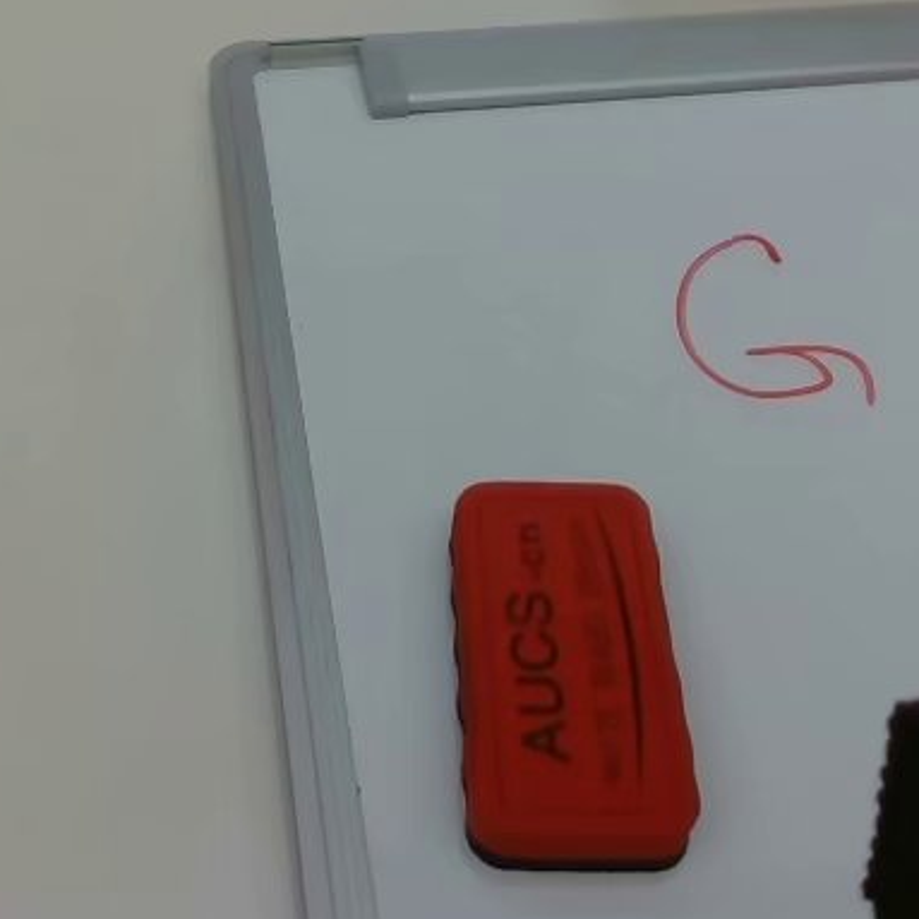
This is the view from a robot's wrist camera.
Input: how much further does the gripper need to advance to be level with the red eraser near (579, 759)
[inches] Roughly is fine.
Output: 8 inches
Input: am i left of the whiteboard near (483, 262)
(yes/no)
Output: yes
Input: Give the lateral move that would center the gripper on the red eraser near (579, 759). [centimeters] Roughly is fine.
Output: 5 centimeters right
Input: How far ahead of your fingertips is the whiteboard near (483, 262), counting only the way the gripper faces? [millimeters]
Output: 392 millimeters
